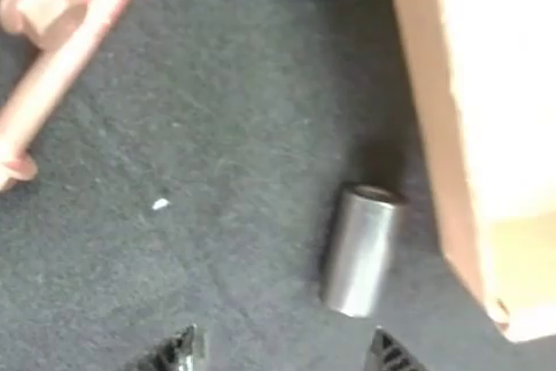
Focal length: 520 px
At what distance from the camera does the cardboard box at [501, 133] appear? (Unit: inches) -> 5.9 inches.
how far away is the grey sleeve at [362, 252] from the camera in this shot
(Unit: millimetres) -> 161 millimetres.
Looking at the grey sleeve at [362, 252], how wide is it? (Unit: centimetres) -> 2.0 centimetres.
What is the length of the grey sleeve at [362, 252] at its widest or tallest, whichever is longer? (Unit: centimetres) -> 4.1 centimetres.
